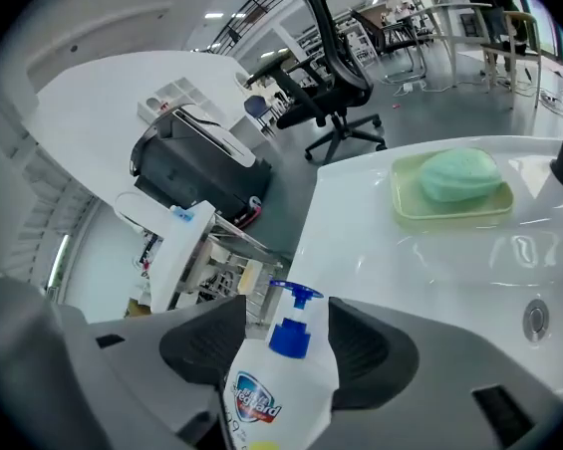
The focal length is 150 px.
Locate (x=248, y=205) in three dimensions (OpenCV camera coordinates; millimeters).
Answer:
(-266, -157, 1198)

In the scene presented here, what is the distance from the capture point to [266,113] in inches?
110.84

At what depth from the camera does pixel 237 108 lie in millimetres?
2502

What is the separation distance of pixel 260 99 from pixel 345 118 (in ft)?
8.558

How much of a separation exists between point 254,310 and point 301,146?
159.0 cm

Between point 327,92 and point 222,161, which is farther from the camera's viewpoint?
point 222,161

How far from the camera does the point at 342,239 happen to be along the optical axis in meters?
0.156

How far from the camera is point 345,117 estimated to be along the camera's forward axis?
2.606ft

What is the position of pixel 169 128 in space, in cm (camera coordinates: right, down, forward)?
(-75.7, -65.0, 78.3)

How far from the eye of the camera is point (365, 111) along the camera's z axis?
1.154 metres

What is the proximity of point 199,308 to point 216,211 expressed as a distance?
1.215 metres

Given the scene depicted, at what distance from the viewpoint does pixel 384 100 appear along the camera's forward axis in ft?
3.507

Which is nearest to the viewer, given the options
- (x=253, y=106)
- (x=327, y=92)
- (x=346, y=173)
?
(x=346, y=173)

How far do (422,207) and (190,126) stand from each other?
132.9 cm

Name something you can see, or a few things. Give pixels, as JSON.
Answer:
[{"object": "bottle", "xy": [268, 391]}]

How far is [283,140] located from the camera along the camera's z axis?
2.017 metres

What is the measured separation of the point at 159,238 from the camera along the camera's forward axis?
1360 mm

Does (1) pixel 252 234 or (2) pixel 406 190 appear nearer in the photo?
(2) pixel 406 190
